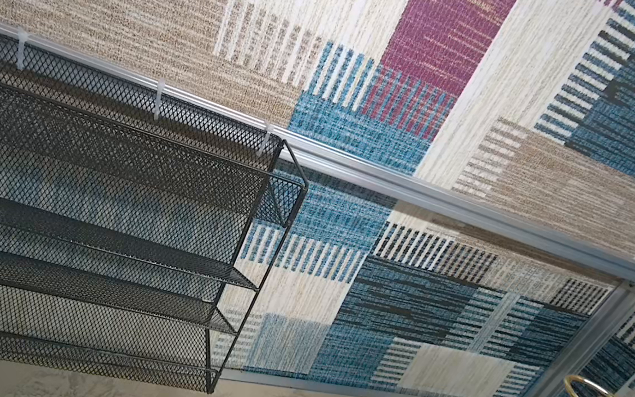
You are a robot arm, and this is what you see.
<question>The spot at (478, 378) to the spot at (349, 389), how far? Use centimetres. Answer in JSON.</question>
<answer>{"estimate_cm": 32.1}</answer>
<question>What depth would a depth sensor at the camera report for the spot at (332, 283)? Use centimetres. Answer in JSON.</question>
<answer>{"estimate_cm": 65.4}</answer>
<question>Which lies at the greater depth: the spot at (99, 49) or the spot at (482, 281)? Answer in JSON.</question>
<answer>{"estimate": "spot at (482, 281)"}</answer>
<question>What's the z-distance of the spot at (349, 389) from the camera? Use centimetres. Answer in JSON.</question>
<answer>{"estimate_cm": 73.1}</answer>
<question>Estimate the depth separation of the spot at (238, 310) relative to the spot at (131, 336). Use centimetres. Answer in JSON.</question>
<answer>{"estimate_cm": 12.2}</answer>
